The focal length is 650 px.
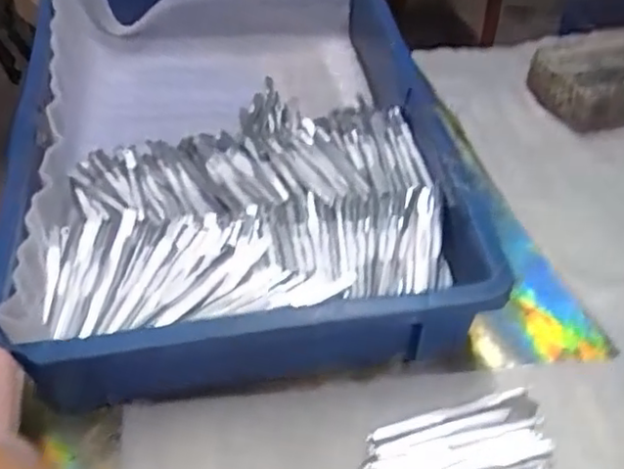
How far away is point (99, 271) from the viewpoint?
1.335 ft

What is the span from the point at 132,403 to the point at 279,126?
0.257m

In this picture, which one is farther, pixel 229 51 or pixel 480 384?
pixel 229 51

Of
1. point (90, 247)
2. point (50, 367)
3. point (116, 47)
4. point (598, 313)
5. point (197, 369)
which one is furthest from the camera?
point (116, 47)

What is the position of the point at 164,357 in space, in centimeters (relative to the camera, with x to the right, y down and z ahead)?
(-7.8, 6.7, 35.6)

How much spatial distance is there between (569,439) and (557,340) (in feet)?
0.283

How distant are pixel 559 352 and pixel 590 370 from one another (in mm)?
24

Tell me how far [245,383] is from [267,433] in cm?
3.8

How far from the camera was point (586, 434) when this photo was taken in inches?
14.52

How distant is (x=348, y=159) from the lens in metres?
0.512

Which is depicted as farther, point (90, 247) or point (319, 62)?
point (319, 62)

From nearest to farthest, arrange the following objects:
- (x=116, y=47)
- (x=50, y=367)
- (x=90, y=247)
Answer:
1. (x=50, y=367)
2. (x=90, y=247)
3. (x=116, y=47)

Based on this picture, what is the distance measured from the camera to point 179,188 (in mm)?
499

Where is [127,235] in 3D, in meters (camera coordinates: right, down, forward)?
(-0.111, 0.002, 0.415)

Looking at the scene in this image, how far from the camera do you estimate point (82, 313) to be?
0.395 metres

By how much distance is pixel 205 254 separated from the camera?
41.4cm

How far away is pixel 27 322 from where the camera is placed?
341mm

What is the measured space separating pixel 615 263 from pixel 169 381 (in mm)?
337

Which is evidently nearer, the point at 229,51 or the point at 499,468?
the point at 499,468

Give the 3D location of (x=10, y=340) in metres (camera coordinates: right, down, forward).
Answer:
(-0.150, 0.054, 0.342)

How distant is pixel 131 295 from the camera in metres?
0.396

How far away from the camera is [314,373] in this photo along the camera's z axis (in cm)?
41.1

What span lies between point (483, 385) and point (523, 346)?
57mm
